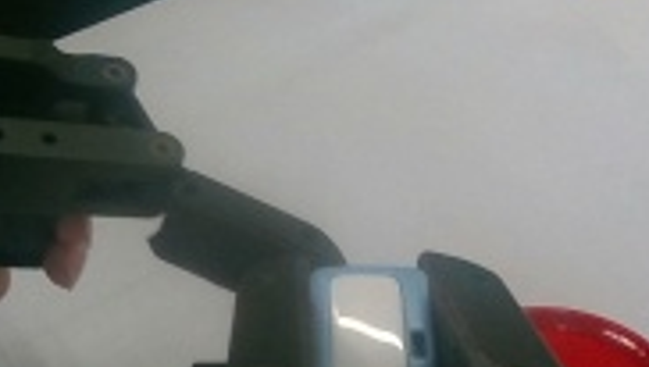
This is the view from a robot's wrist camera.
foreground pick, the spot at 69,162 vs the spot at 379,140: spot at 69,162
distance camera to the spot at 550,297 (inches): 10.5
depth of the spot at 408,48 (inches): 16.7
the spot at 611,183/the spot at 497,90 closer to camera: spot at 611,183
